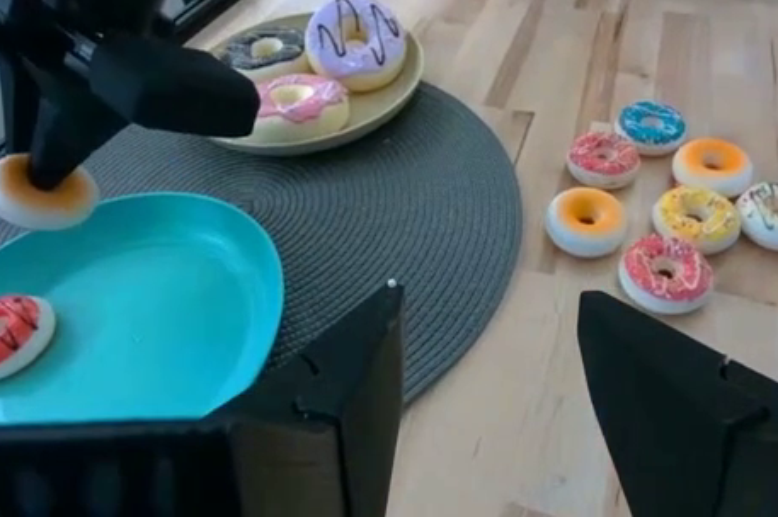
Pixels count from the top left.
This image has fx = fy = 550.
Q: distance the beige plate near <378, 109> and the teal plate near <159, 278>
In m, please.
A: 0.198 meters
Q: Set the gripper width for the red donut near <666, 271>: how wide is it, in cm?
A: 4.9 centimeters
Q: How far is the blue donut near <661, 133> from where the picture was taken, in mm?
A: 380 millimeters
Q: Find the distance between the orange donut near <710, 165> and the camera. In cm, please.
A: 36.6 centimeters
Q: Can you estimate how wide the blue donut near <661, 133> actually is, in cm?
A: 4.6 centimeters
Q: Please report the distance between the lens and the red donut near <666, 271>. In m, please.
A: 0.312 meters
